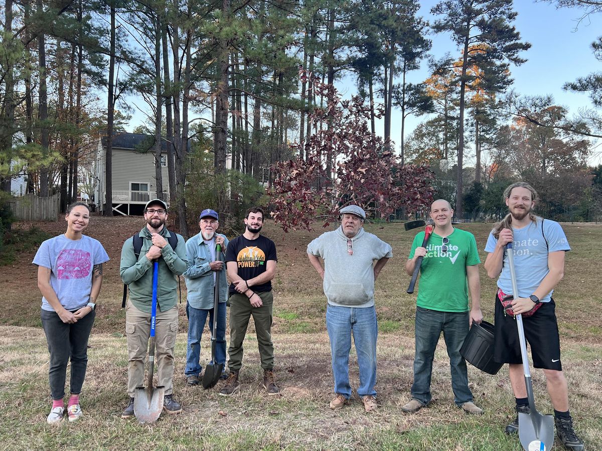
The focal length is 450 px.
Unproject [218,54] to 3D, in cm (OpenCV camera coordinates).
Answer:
(-274, -569, 1493)

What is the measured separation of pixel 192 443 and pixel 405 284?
9.42m

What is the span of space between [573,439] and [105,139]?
31.8 m

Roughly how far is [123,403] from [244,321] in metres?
1.36

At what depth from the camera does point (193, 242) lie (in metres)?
5.14

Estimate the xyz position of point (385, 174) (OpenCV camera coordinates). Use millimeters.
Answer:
(1794, -1092, 9539)

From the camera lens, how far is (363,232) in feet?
14.3

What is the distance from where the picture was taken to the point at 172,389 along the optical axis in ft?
13.8

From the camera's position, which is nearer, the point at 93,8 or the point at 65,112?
the point at 93,8

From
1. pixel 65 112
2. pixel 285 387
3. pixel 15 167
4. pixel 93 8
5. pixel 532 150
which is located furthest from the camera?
pixel 532 150

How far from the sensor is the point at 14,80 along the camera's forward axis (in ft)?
42.1

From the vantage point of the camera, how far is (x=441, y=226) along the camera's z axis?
13.6 ft

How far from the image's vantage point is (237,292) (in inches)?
186

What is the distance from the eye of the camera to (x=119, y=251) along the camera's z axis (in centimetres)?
1516

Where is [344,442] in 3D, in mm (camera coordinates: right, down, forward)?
(341, 1684, 3488)

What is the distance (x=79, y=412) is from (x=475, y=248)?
3790 millimetres

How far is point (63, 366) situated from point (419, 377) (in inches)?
126

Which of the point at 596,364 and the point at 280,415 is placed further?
the point at 596,364

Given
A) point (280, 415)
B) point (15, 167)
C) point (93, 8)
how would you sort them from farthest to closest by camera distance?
point (93, 8), point (15, 167), point (280, 415)

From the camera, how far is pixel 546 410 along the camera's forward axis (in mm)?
4016

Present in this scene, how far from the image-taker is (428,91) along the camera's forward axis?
3606 cm

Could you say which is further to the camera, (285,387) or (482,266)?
(482,266)

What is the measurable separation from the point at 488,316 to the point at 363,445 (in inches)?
273
